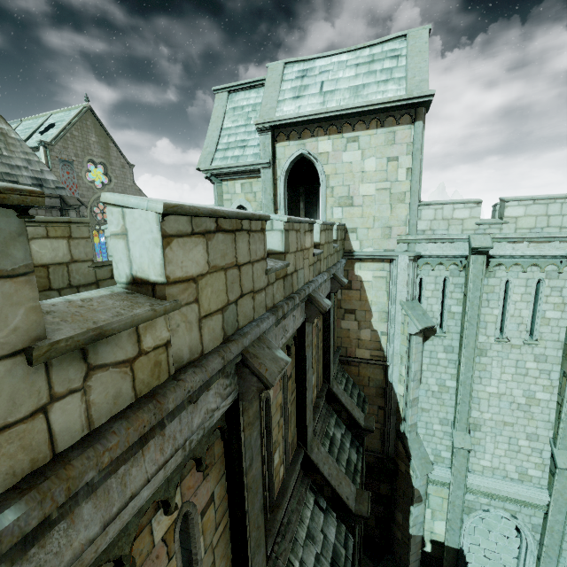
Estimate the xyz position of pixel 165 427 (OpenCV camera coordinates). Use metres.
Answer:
(-0.93, 1.13, 2.23)

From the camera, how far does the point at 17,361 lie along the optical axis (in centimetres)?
141

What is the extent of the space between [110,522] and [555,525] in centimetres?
1695

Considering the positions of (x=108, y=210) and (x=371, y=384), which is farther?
(x=371, y=384)

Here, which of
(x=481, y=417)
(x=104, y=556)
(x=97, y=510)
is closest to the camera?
(x=97, y=510)

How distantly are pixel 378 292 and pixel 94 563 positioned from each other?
38.9 feet

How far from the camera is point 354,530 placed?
714 cm

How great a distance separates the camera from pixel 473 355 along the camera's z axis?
11.3 metres

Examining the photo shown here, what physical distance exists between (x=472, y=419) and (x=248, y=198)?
45.6 feet

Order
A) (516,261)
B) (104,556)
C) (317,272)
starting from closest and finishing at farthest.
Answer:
(104,556)
(317,272)
(516,261)

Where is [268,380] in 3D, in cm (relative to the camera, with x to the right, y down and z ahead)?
(-17, 115, 335)

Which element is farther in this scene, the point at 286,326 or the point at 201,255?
the point at 286,326

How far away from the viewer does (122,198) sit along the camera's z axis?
2307mm

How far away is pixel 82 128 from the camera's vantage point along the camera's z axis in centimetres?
3459

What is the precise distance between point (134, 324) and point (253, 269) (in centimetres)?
202

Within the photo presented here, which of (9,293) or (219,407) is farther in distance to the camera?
(219,407)

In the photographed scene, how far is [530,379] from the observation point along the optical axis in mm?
11164

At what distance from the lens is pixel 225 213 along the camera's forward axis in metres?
3.05

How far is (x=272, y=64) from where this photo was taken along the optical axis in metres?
12.8

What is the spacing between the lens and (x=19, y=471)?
1.43 metres

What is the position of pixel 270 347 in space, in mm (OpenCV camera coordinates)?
(-173, 863, 3809)

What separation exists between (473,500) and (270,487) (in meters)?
12.2

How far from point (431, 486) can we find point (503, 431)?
4040mm
